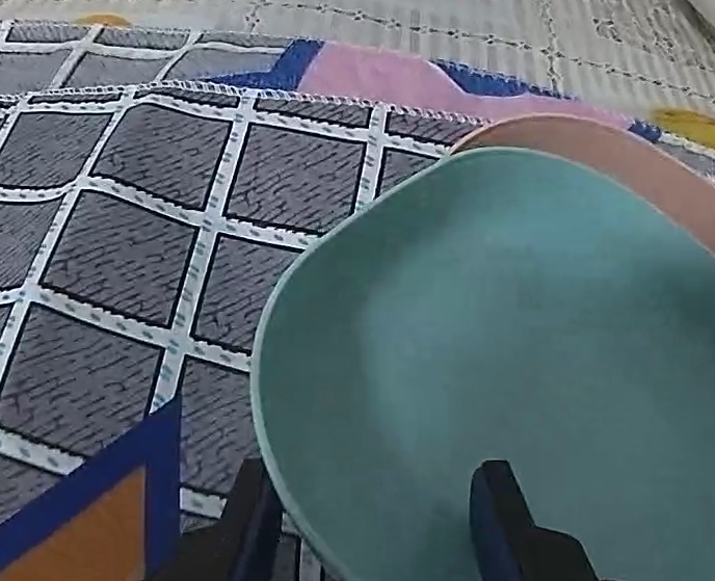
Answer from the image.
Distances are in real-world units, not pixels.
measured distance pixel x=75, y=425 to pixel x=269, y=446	2.4 inches
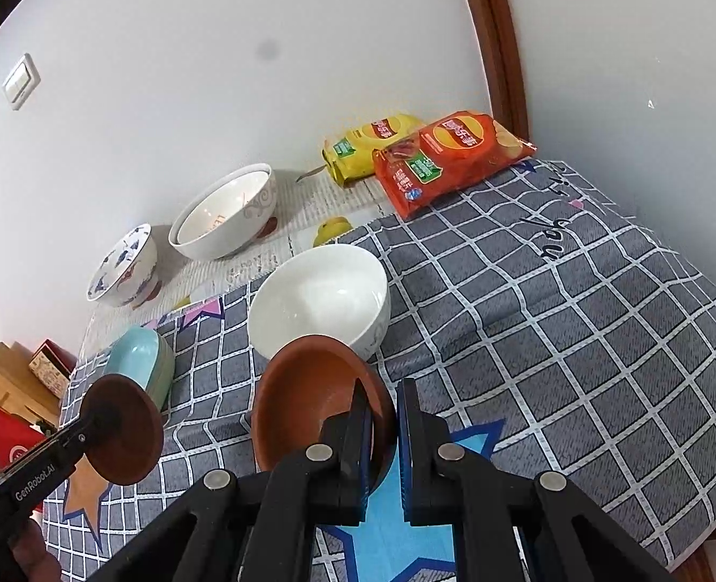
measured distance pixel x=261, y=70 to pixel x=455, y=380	21.1 inches
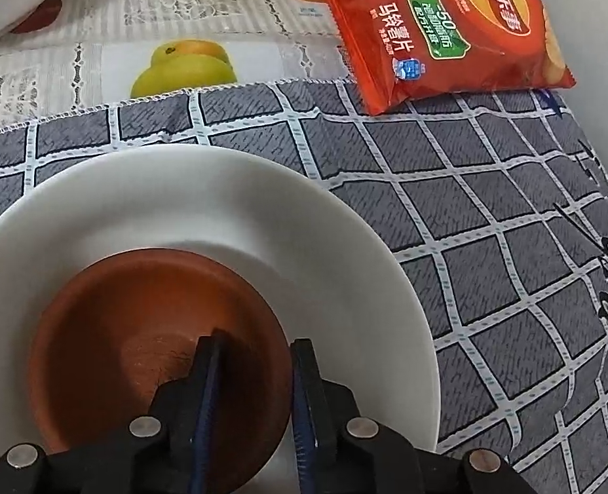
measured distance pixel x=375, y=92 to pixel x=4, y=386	7.6 inches
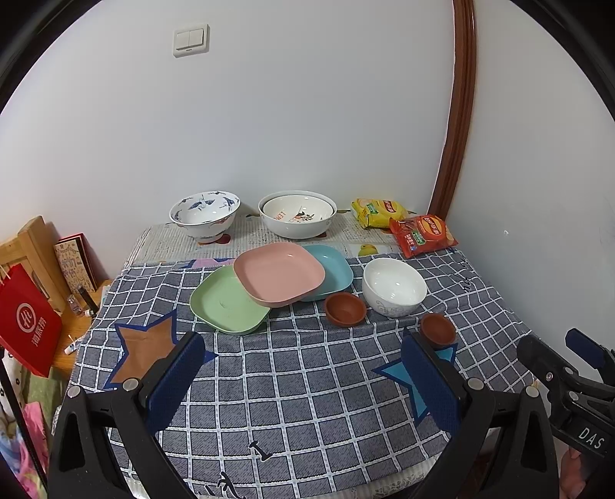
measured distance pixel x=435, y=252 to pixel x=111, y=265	41.8 inches
